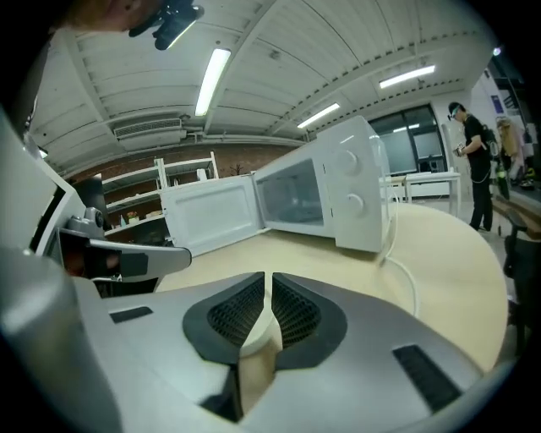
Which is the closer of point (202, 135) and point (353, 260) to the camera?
point (353, 260)

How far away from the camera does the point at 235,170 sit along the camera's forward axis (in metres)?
3.30

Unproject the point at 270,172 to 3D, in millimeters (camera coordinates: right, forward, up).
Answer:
(3, 424, 139)

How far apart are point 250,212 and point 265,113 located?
330.1cm

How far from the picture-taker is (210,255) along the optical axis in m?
0.41

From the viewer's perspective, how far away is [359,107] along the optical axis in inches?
104.31

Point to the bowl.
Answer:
(258, 336)

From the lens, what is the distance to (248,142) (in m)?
3.31

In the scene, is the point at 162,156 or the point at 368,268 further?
the point at 162,156

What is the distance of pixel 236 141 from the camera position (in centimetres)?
305.5

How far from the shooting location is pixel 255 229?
0.53 metres

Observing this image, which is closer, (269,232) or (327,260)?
(327,260)

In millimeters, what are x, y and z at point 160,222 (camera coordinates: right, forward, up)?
(-1963, 1900, -178)

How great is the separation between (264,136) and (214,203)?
358.5 cm

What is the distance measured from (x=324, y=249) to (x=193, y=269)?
36.9cm

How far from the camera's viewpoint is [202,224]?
0.43 m

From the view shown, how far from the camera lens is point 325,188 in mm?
279

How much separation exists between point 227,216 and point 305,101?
334.4cm
